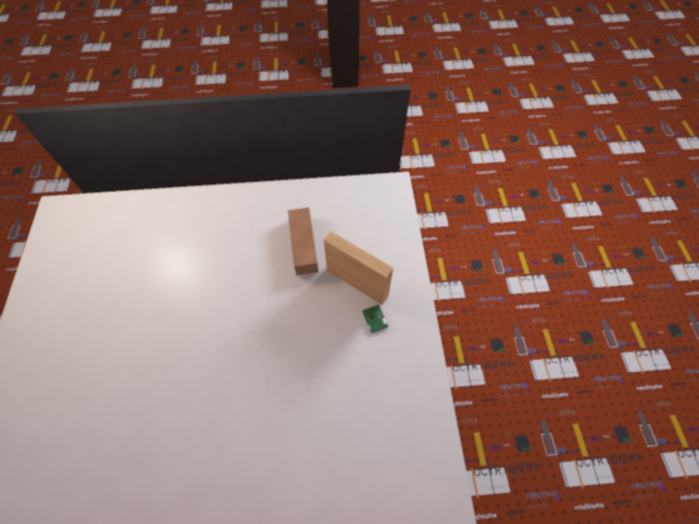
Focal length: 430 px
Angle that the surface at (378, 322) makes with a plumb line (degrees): 89
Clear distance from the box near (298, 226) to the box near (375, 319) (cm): 15.5
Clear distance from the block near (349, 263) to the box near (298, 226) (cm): 2.1
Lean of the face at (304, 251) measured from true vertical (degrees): 90
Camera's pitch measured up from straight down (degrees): 29
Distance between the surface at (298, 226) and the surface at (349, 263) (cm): 21.0
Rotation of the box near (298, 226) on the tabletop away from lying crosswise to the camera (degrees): 81
